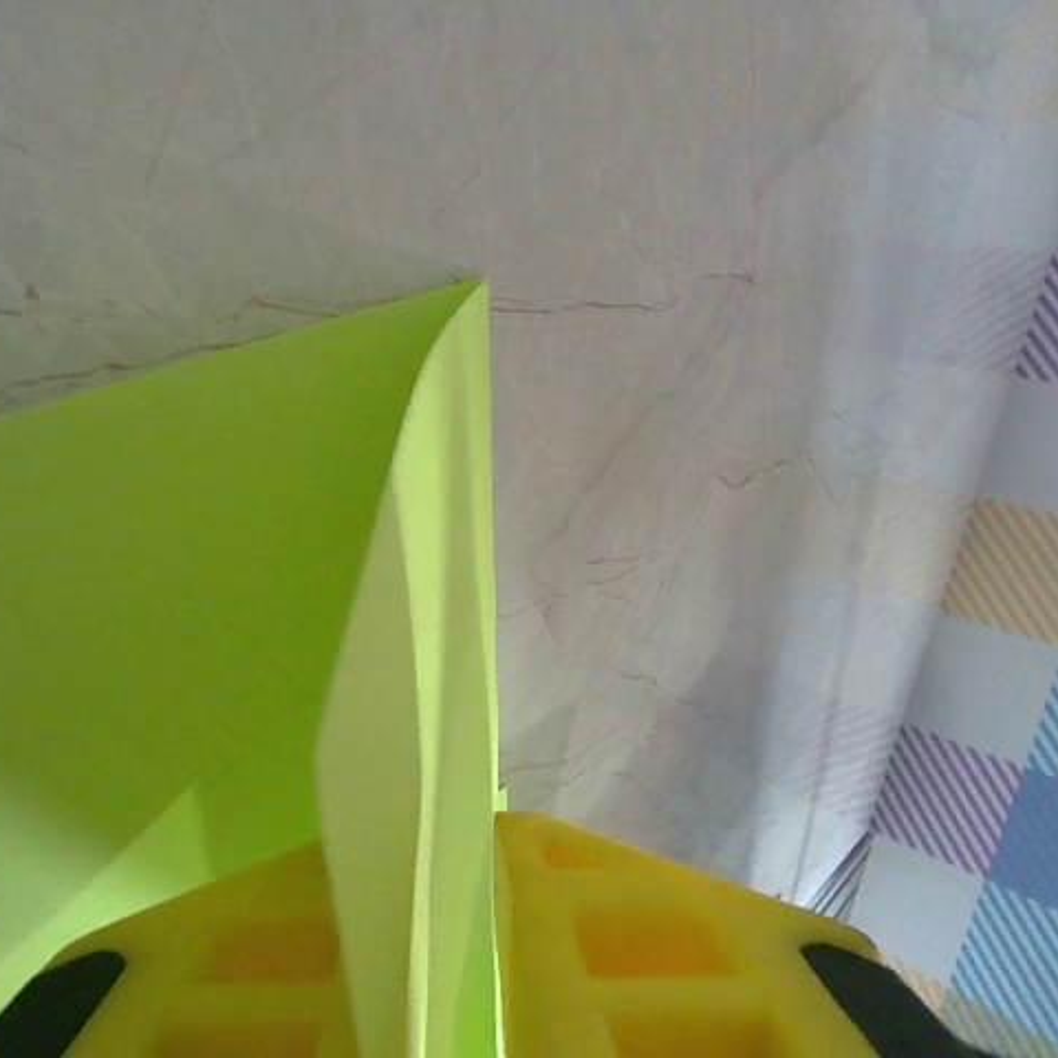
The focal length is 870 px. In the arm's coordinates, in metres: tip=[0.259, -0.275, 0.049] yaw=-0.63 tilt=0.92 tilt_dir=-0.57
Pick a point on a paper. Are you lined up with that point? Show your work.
Paper: pixel (54, 627)
Where the gripper would land if lowered straight down: (279, 759)
Gap right in the picture ≈ -0.023 m
Gap up in the picture ≈ 0.029 m
Picture right, in the arm's axes = (cos(yaw), sin(yaw)) = (cos(-0.63), sin(-0.63)) = (0.808, -0.589)
Picture up, in the arm's axes = (-sin(yaw), cos(yaw)) = (0.589, 0.808)
Move = gap right * picture right + gap up * picture up = -0.023 * (0.808, -0.589) + 0.029 * (0.589, 0.808) = (-0.002, 0.037) m
Goal = tip + move = (0.259, -0.275) + (-0.002, 0.037) = (0.257, -0.238) m
Distance to move = sqrt((-0.002)^2 + 0.037^2) = 0.037 m
Lined up (within 0.02 m)? 0.037 >= 0.02, so no
